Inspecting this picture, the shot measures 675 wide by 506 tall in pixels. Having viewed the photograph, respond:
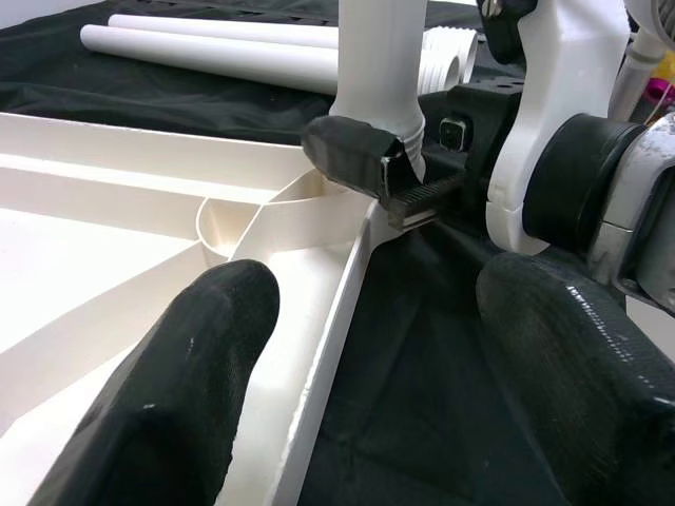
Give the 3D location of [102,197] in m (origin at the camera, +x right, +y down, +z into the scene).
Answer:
(-0.128, -0.028, 0.227)

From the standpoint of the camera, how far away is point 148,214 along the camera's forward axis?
0.733 feet

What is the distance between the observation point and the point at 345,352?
7.18 inches

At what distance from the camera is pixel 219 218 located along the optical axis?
21.0 centimetres

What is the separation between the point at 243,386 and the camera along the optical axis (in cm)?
8.1

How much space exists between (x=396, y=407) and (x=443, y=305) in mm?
55

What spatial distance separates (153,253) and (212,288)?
0.157 m

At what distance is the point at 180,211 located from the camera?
8.58 inches

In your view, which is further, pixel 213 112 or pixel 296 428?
pixel 213 112

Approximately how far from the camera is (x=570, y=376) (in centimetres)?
6.7

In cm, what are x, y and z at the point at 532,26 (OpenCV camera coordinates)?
(5.4, -6.4, 12.1)

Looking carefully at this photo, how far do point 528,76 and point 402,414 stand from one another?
0.402ft

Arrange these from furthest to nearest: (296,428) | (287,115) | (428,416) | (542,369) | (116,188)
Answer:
(287,115) > (116,188) > (428,416) > (296,428) > (542,369)

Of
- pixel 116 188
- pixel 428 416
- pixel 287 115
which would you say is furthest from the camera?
pixel 287 115

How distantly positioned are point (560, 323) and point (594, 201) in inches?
2.70

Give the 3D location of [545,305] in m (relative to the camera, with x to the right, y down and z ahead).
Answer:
(0.035, 0.009, 0.073)

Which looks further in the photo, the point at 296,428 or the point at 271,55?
the point at 271,55

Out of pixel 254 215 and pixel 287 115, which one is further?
pixel 287 115

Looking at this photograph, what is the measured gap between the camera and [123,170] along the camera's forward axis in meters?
0.235

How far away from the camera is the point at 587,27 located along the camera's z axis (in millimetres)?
120

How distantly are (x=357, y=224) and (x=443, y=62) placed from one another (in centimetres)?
15.7

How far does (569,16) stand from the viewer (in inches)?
4.60

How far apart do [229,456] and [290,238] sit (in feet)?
0.447
